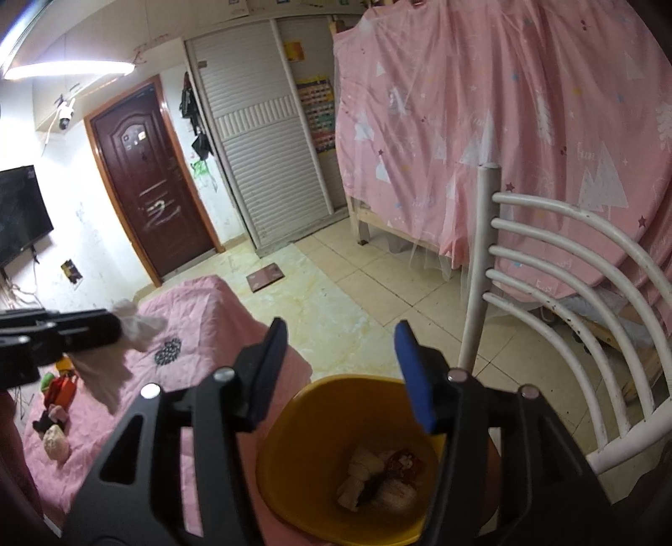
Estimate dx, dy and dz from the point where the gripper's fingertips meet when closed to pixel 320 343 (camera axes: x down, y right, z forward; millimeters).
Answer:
(346, -99, 1088)

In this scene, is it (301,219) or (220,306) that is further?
(301,219)

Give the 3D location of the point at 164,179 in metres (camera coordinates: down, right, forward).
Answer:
(-0.858, -1.772, 2.071)

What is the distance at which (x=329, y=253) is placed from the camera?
1.928m

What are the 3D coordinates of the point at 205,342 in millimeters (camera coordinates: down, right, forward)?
(91, -158, 264)

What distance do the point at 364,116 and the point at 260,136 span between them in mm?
926

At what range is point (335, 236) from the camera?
2.127 metres

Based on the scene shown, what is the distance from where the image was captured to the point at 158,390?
6.1 centimetres

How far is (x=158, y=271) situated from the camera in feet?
7.516

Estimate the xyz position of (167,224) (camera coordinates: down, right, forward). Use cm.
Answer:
(-41.4, -178.6, 221.9)

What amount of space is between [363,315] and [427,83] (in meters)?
1.163

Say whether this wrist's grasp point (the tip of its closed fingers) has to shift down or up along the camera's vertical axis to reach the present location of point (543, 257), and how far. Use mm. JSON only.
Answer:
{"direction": "up", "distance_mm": 63}

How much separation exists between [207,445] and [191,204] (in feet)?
9.153

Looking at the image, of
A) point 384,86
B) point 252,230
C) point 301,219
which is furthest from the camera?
point 301,219

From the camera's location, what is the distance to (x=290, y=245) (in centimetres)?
220.7

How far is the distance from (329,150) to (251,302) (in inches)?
56.79

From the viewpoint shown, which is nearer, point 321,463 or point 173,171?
point 321,463

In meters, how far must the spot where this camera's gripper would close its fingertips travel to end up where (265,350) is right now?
0.048

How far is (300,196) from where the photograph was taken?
2138mm

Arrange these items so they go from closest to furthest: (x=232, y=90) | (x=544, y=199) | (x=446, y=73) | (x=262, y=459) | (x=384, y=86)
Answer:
(x=544, y=199)
(x=262, y=459)
(x=446, y=73)
(x=384, y=86)
(x=232, y=90)

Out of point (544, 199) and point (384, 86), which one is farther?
point (384, 86)

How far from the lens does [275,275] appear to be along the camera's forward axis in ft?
6.084

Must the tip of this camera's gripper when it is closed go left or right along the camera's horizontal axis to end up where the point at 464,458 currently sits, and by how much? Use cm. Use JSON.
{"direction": "right", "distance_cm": 2.9}

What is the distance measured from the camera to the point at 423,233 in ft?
4.034

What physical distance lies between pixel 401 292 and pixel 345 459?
107.9cm

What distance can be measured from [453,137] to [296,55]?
66.05 inches

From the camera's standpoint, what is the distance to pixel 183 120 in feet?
6.027
